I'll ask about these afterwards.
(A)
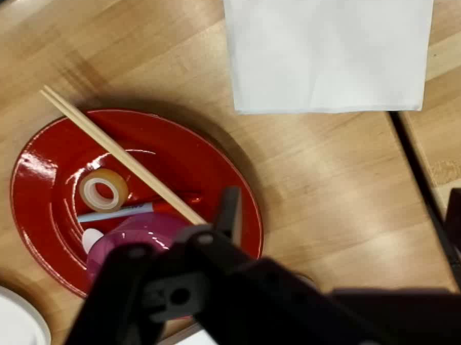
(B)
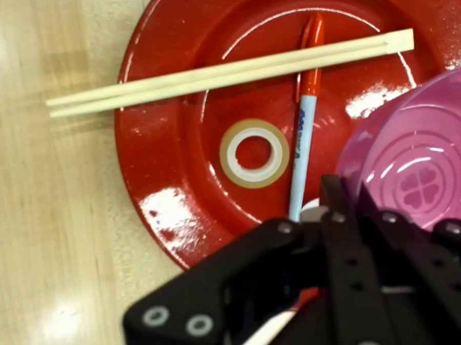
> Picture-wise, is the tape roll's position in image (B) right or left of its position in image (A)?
Right.
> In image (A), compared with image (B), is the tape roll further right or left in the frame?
Left.
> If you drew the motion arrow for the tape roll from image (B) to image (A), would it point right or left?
Left.
